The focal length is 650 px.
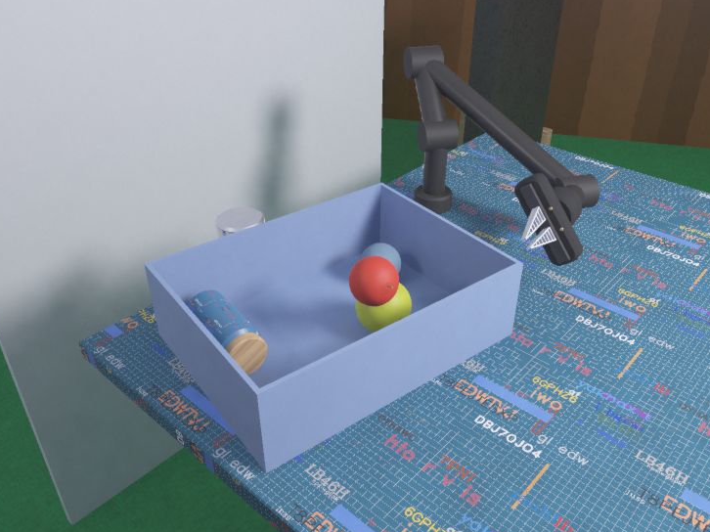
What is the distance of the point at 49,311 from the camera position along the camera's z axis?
126.9 centimetres

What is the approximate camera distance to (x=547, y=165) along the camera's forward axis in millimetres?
1058

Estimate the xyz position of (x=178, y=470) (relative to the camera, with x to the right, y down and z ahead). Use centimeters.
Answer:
(-44.4, 51.6, 165.1)

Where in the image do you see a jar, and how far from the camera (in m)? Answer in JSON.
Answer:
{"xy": [230, 329], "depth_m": 0.830}

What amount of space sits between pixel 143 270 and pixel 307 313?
0.59 m

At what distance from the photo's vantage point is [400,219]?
1.04m

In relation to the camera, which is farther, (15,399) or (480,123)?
(15,399)

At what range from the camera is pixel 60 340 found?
131.2cm

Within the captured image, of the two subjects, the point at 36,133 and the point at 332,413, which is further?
the point at 36,133

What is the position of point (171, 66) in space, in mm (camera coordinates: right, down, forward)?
(-357, -387, 1264)

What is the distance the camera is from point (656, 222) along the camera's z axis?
1186 millimetres

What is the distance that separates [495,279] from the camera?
2.730ft

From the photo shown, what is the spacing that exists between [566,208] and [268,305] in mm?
463

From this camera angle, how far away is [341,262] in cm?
107.3

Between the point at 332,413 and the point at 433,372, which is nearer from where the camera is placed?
the point at 332,413

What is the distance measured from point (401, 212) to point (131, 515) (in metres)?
1.04

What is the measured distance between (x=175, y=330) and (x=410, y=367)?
0.998 ft

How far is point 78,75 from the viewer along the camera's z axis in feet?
3.73
